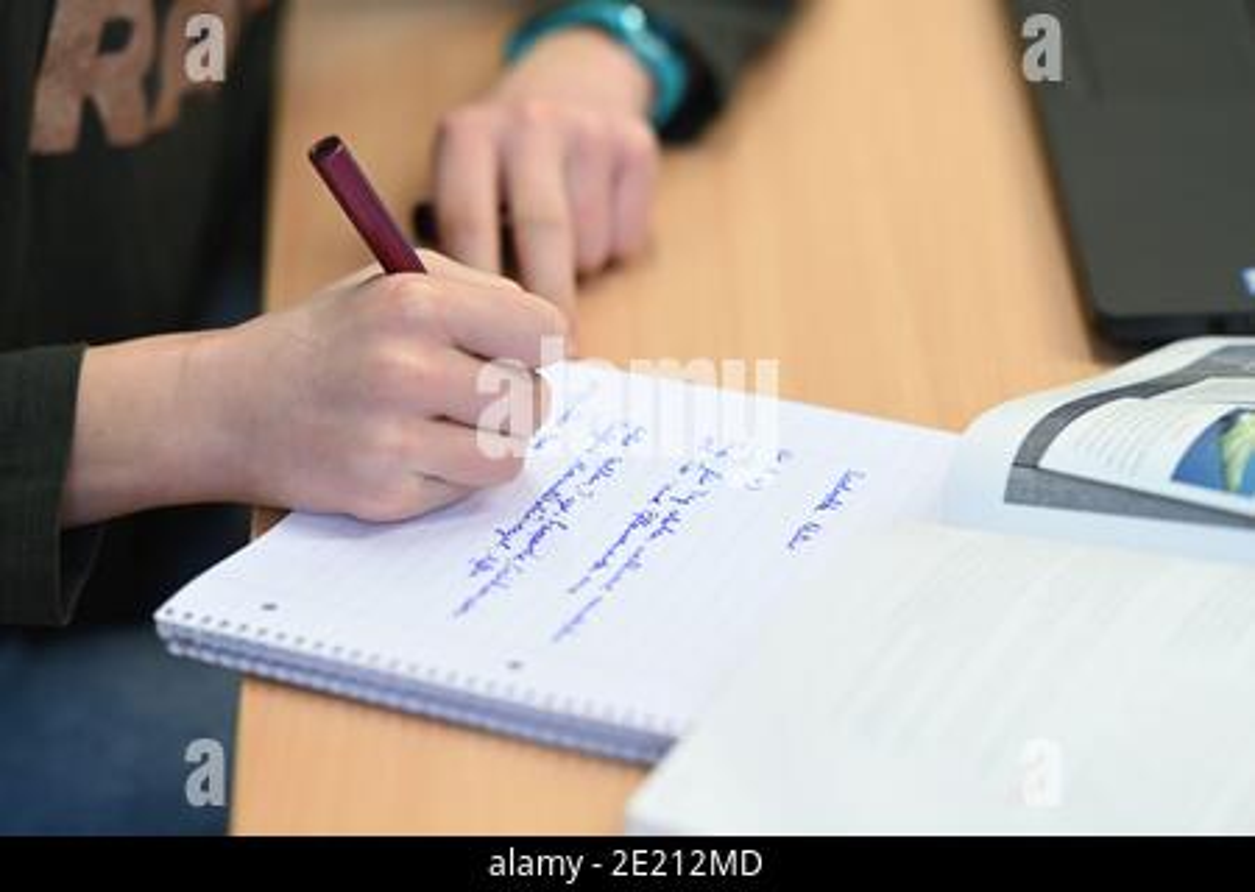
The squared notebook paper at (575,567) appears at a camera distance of 0.880 meters.
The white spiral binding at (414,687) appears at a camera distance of 0.832 meters.
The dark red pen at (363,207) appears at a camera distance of 0.895 meters.
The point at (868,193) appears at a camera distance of 1.132 meters.
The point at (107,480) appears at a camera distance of 0.925 meters.
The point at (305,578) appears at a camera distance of 0.872 meters.
